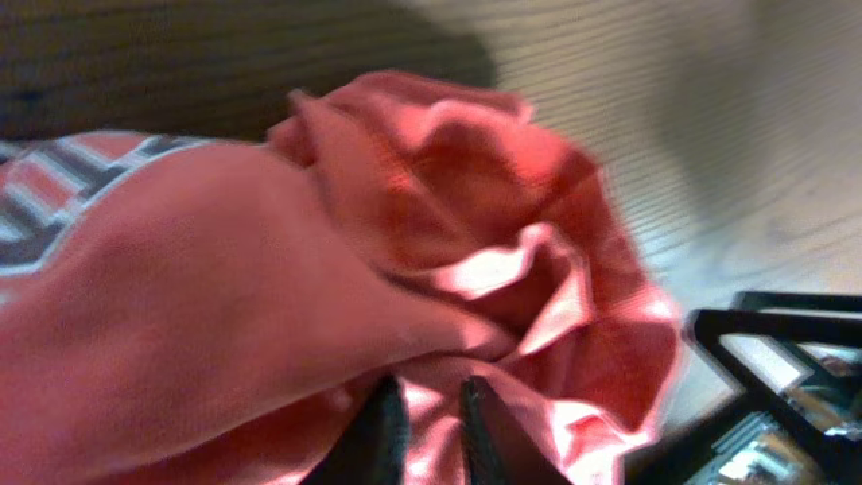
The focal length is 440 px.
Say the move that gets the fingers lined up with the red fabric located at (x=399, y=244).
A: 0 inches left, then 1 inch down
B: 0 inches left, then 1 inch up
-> B: 0 inches left, then 1 inch up
